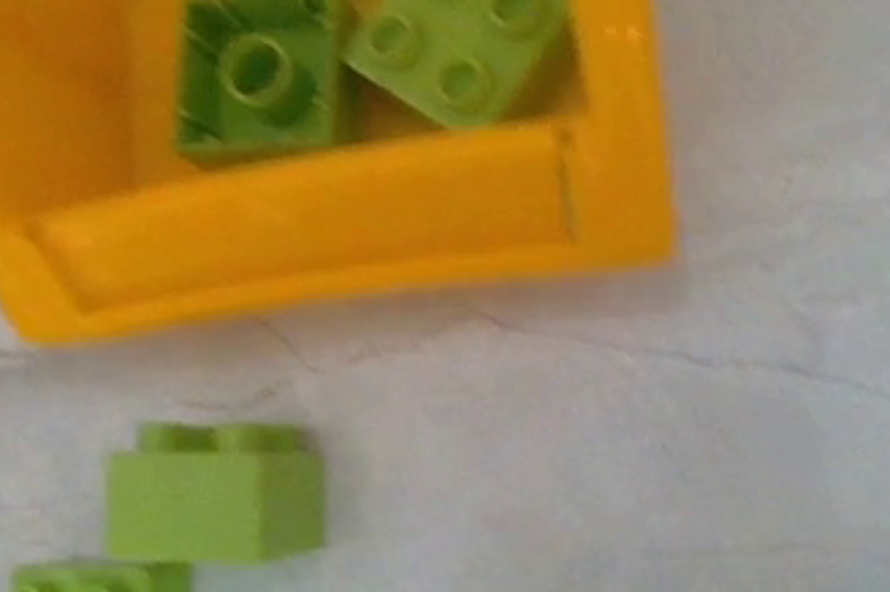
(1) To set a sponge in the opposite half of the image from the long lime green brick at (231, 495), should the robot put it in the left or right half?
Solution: right
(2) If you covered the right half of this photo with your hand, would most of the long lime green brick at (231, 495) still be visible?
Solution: yes
